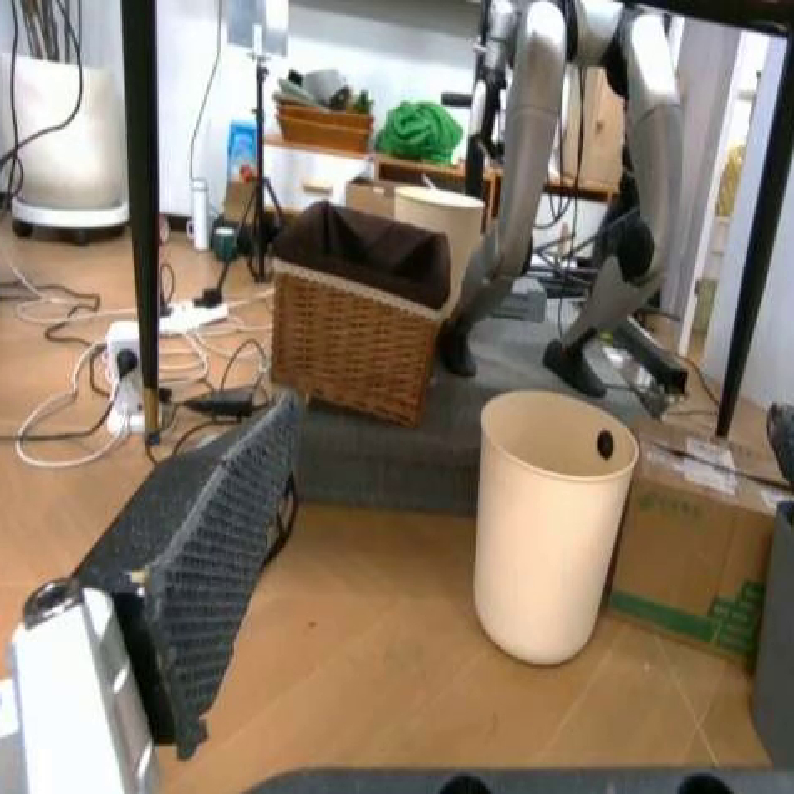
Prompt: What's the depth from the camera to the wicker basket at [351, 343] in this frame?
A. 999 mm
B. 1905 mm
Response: A

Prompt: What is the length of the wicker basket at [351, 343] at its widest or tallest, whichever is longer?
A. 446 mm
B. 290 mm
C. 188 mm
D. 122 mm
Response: B

